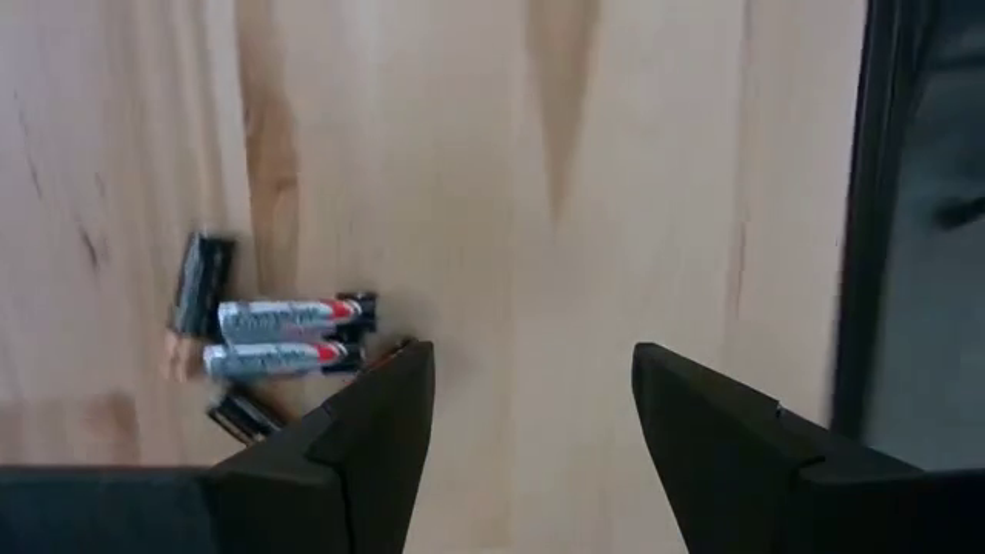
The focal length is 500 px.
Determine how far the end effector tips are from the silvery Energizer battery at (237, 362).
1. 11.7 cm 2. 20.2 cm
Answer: 1.
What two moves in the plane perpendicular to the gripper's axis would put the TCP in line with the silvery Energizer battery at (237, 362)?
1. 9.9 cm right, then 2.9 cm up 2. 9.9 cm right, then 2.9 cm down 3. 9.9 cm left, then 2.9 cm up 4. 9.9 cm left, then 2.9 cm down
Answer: 4.
